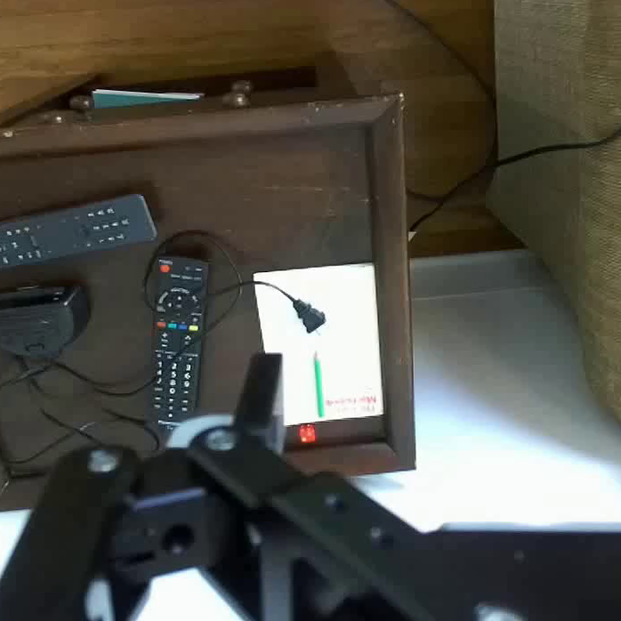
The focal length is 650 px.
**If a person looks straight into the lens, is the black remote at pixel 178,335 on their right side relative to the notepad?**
yes

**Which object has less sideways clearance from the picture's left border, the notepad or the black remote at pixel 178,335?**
the black remote

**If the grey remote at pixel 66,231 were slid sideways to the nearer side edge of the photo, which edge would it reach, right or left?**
left

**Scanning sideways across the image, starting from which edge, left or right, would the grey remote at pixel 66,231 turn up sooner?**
left

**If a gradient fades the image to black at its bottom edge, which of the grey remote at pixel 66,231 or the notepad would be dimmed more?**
the notepad

